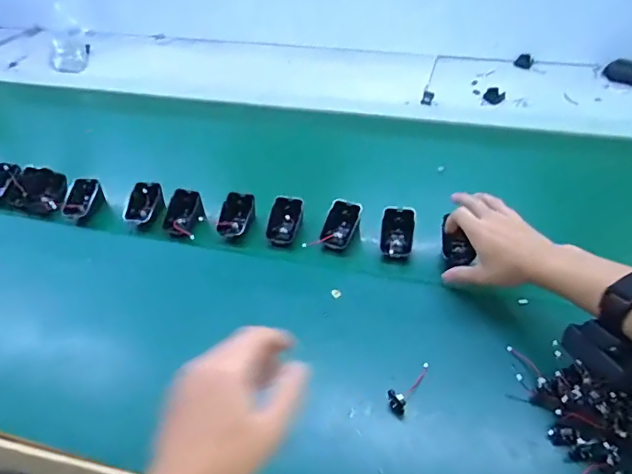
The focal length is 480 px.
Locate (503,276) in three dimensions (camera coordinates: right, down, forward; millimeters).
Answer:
(205, 43, 510)

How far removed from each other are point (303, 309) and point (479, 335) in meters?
0.221

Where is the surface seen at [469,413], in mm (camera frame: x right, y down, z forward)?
(162, 186, 484)

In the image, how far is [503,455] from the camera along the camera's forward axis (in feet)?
1.467

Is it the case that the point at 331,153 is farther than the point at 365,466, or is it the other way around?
the point at 331,153

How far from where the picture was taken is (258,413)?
318 mm

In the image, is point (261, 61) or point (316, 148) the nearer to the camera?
point (316, 148)

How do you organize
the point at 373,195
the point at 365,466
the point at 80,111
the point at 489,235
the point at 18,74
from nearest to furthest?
the point at 365,466, the point at 489,235, the point at 373,195, the point at 18,74, the point at 80,111

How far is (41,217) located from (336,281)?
0.488m

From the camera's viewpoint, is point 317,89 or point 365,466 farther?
point 317,89

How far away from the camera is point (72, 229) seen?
75.0 centimetres

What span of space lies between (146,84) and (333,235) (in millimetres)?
860

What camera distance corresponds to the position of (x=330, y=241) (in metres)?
0.663

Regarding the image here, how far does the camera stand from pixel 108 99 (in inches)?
51.40

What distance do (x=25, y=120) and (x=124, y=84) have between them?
0.348 m

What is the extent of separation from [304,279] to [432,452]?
0.872 feet

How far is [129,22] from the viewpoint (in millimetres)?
1393

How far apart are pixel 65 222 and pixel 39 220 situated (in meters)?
0.045

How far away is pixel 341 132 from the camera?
0.798 meters

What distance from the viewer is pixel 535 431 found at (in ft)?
1.462

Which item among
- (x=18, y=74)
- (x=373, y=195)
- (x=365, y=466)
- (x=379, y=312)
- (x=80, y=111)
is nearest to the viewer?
(x=365, y=466)

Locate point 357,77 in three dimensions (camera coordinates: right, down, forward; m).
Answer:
(0.108, -0.401, 1.229)

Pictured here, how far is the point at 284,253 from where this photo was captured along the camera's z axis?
0.662 m
